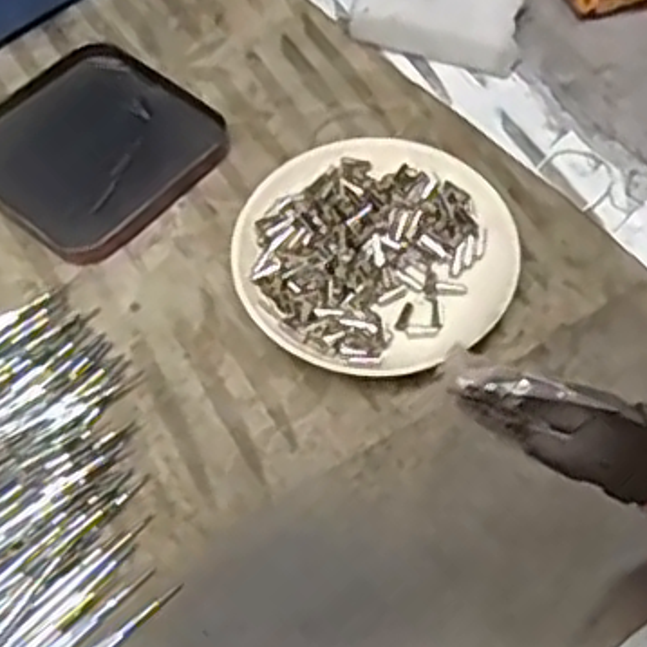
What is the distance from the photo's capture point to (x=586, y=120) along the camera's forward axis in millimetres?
496

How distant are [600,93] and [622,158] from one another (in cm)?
4.3

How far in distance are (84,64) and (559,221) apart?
24.8 centimetres

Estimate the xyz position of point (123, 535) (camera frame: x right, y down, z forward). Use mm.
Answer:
(-75, 81, 394)

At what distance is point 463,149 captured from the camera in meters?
0.492

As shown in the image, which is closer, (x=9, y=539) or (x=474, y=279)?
(x=9, y=539)

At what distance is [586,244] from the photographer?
0.452 meters

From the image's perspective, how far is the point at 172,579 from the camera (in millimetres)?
385

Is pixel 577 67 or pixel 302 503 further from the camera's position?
pixel 577 67

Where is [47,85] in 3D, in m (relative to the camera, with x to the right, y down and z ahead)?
(-0.134, -0.116, 0.522)

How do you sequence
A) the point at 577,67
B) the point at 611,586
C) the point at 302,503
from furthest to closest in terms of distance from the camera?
1. the point at 577,67
2. the point at 302,503
3. the point at 611,586

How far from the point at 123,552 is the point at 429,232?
0.605 feet

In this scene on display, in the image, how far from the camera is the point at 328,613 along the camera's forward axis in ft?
1.237

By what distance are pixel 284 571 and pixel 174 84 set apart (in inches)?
9.96

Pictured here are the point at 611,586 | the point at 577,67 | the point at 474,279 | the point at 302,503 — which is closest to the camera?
the point at 611,586

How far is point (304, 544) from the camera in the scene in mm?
391

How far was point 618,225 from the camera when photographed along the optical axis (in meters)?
0.460

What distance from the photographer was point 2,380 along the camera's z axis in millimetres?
423

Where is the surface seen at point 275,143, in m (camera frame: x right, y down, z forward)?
(-0.022, -0.085, 0.497)

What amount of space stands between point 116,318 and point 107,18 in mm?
184

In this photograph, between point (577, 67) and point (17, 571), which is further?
point (577, 67)

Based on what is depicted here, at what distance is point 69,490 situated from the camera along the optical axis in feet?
1.299

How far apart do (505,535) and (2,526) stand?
0.606 feet
